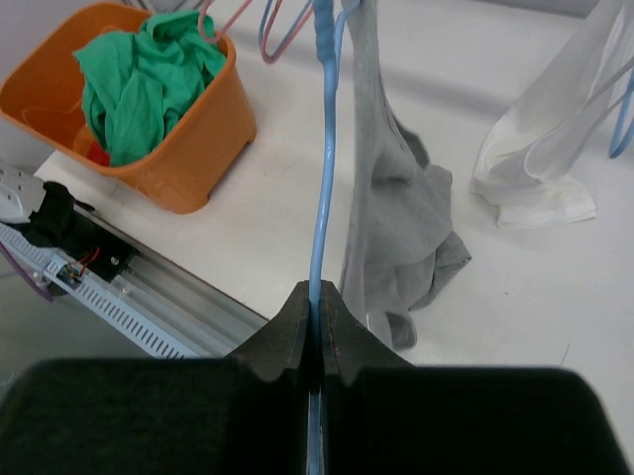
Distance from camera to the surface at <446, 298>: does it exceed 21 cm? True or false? true
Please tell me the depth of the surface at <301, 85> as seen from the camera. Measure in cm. The surface at <301, 85> sits about 72.9 cm away.
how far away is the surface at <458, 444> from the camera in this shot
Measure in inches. I'd estimate 1.2 in.
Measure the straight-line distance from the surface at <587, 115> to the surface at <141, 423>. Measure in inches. 15.6 in
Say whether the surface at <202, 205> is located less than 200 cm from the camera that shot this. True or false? true
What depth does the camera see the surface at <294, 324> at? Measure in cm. The surface at <294, 324> sits about 9.7 cm away.
